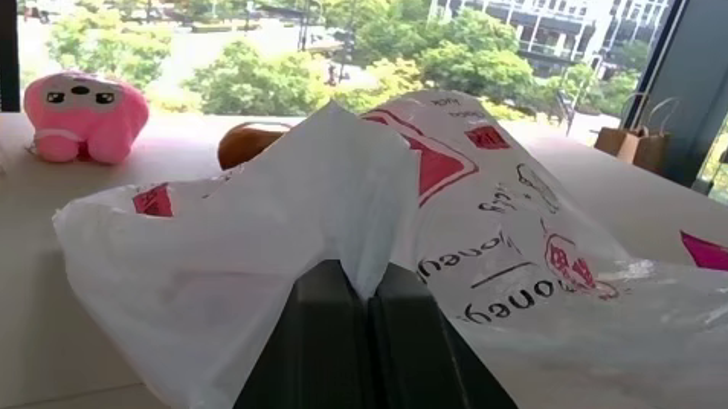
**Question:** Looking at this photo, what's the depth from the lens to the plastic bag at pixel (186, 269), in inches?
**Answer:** 5.3 inches

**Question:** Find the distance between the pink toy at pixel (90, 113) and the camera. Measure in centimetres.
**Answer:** 48.1 centimetres

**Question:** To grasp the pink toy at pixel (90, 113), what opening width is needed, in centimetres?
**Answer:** 6.3 centimetres

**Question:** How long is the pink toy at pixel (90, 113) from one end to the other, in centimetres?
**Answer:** 9.4 centimetres

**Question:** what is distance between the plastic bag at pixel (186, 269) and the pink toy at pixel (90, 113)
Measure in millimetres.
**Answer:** 388 millimetres

